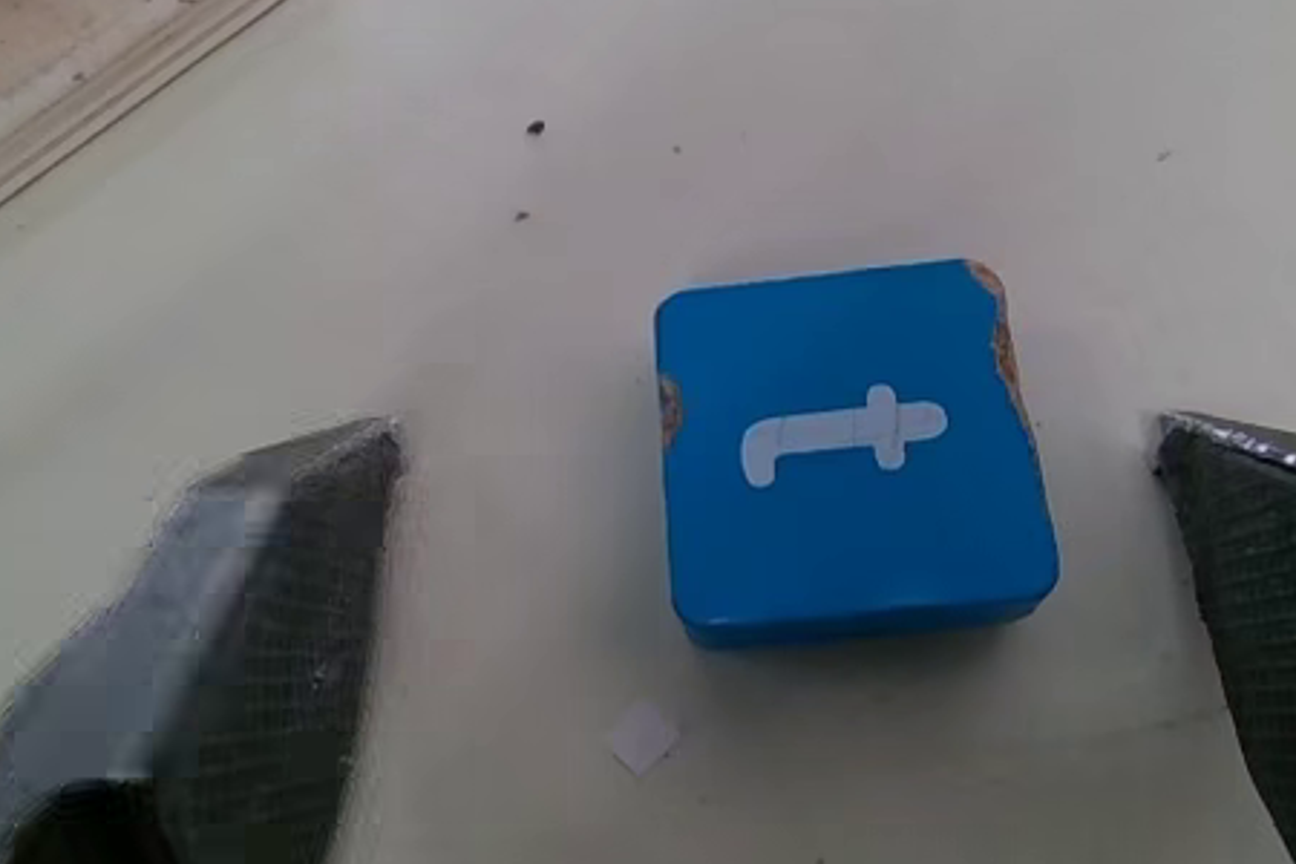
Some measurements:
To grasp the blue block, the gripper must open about 29 mm.
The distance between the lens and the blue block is 90 mm.
